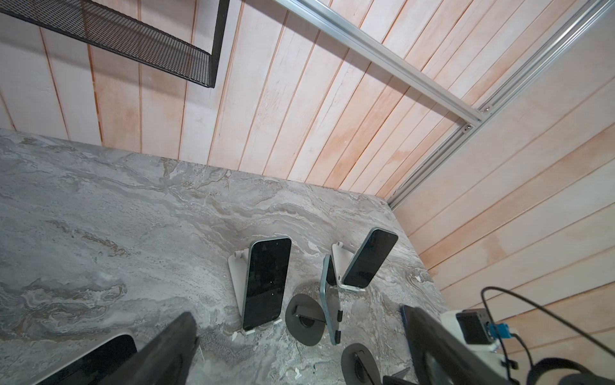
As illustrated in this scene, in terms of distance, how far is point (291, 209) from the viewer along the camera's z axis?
0.586 m

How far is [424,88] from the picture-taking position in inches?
20.01

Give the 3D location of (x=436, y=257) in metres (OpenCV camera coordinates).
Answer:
(0.468, 0.192, 0.746)

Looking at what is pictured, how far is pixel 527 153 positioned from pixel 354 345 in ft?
2.113

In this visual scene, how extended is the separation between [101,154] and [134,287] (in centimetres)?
28.4

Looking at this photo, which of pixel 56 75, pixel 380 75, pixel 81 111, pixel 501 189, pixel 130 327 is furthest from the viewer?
pixel 501 189

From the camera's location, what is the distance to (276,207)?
1.855 ft

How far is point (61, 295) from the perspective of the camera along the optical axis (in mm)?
287

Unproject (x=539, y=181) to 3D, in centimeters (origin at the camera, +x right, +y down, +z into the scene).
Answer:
(60.7, -4.1, 54.8)

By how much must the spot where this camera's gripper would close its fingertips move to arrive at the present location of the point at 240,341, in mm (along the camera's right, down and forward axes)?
(-97, 163, 251)

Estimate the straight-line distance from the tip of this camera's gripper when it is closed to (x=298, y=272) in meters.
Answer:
0.393

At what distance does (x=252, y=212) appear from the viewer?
1.705ft

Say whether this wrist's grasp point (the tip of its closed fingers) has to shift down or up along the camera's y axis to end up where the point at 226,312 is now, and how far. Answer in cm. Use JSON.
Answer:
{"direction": "down", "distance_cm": 12.8}

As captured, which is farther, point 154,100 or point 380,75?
point 380,75

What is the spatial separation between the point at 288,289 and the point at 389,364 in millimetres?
249

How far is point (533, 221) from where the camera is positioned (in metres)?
0.552

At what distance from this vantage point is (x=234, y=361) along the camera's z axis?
1.069 ft

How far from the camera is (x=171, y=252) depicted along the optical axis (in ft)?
1.249

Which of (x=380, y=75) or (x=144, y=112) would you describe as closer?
(x=144, y=112)

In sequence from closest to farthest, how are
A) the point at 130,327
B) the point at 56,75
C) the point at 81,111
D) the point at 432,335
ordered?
the point at 432,335 → the point at 130,327 → the point at 56,75 → the point at 81,111

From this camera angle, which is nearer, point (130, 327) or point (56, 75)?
point (130, 327)

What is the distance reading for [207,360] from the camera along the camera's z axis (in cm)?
31.2

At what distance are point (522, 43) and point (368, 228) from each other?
1.927 feet

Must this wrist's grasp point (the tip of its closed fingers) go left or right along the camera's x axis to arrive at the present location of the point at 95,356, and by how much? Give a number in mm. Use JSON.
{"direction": "left", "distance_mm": 157}

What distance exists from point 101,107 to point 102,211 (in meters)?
0.186

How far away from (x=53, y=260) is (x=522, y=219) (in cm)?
97.6

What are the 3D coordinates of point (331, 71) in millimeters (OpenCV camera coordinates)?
(66, -261, 475)
